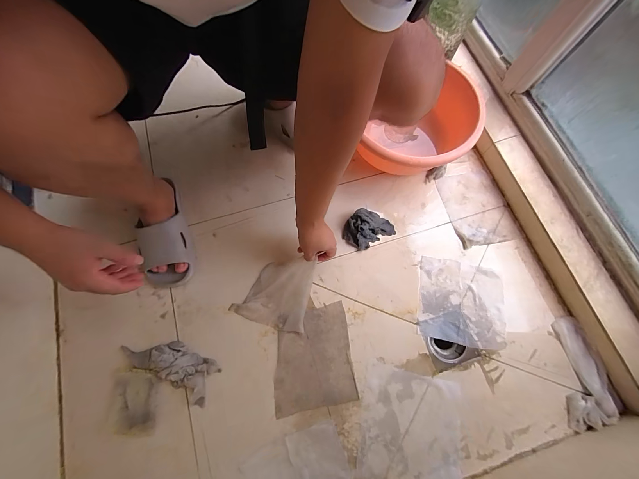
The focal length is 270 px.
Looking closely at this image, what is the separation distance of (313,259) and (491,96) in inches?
24.16

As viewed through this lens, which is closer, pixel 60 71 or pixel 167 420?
pixel 60 71

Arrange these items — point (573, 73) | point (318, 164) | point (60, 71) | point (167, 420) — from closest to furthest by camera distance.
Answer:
1. point (60, 71)
2. point (318, 164)
3. point (167, 420)
4. point (573, 73)

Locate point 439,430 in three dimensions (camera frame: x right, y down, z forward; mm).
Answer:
(224, 359, 503)

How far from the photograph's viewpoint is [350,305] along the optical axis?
57.2cm

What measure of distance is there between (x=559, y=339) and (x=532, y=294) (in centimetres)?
9.5

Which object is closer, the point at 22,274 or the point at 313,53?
the point at 313,53

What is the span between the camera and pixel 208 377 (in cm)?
51.6

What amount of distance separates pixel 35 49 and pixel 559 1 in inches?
33.00

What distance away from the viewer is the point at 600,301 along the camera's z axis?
522 mm

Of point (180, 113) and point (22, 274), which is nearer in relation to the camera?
point (22, 274)

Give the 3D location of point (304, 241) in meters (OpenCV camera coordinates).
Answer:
(-0.028, 0.003, 0.495)

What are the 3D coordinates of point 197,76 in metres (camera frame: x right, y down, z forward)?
(-0.338, -0.451, 0.743)

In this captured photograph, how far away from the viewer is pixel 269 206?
2.065 ft

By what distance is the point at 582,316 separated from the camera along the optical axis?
0.541 meters

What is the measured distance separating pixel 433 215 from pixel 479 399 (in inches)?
15.21

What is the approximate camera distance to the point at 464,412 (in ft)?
1.674

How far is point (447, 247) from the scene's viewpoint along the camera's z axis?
24.16 inches

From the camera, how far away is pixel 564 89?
0.590 metres

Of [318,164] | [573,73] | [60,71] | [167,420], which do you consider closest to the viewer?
[60,71]

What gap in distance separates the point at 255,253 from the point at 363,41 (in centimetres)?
45.7

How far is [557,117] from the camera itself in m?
0.610

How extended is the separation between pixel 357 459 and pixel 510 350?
1.216ft
